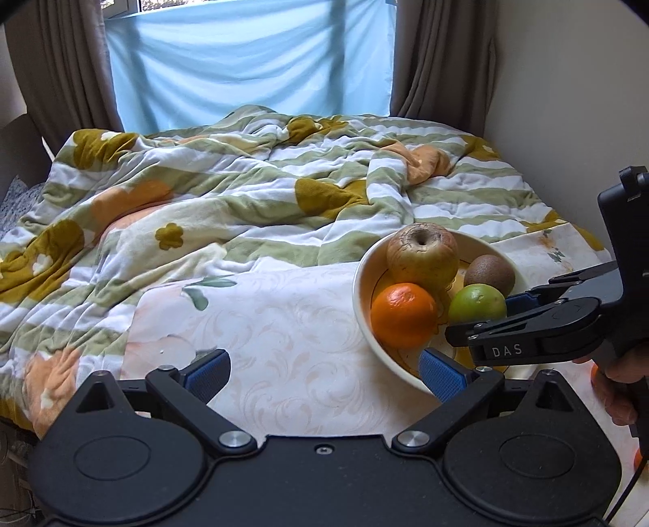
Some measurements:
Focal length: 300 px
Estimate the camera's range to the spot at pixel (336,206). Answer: 662 mm.
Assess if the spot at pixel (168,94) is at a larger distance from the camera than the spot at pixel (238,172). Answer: Yes.
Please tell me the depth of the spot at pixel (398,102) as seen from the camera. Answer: 1197 mm.
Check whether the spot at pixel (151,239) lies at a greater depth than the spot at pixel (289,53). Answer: No.
